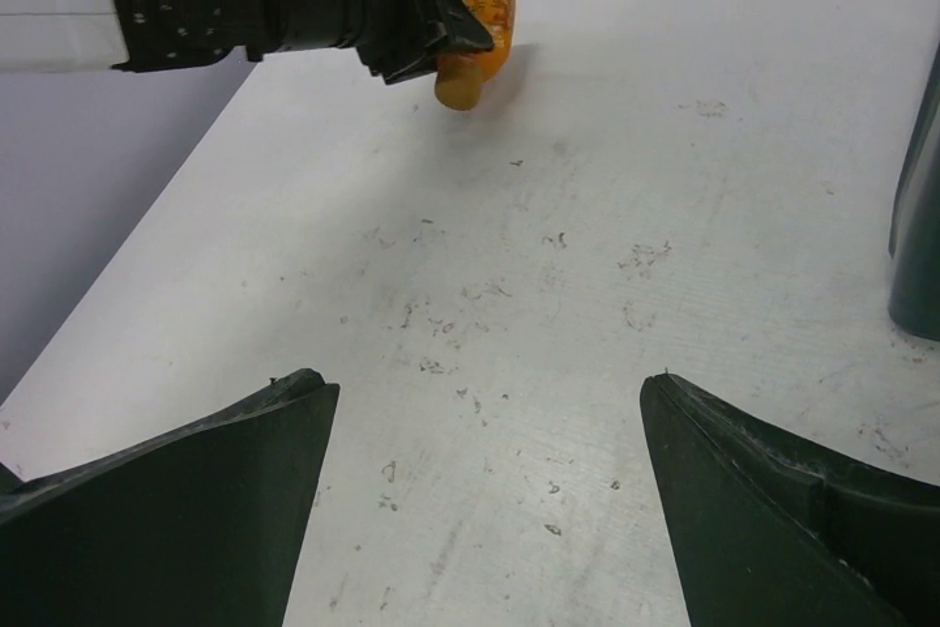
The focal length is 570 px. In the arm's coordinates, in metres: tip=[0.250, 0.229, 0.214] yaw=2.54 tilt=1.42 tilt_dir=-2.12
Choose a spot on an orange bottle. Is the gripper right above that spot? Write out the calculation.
Orange bottle: at (465, 71)
Spot straight below the gripper: (626, 525)
Error right in the picture ≈ -0.077 m
Error up in the picture ≈ 0.349 m
Picture right, in the arm's axes = (cos(yaw), sin(yaw)) = (cos(2.54), sin(2.54)) = (-0.824, 0.566)
Picture up, in the arm's axes = (-sin(yaw), cos(yaw)) = (-0.566, -0.824)
Move = error right · picture right + error up · picture up = -0.077 · (-0.824, 0.566) + 0.349 · (-0.566, -0.824) = (-0.134, -0.331) m
Target = tip + move = (0.250, 0.229) + (-0.134, -0.331) = (0.116, -0.102) m
Length of the move = √((-0.134)² + (-0.331)²) = 0.357 m
Lined up (within 0.02 m)? 0.357 ≥ 0.02, so no
